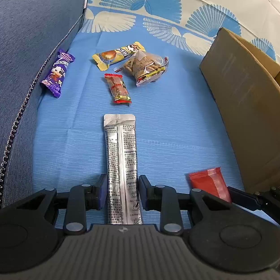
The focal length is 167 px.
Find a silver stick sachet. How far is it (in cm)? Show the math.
Pixel: (121, 150)
Edges: (107, 169), (137, 168)
Size in pixels = √((137 − 107)² + (169 − 168)²) = 30 px
True size ≈ 3.0 cm
Distance = focal length × true size ÷ size in pixels = 167 × 3.0 ÷ 30 = 16.7 cm
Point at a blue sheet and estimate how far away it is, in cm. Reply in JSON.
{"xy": [174, 123], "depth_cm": 24.4}
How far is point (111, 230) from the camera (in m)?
0.058
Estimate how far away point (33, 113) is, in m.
0.184
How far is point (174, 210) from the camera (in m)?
0.071
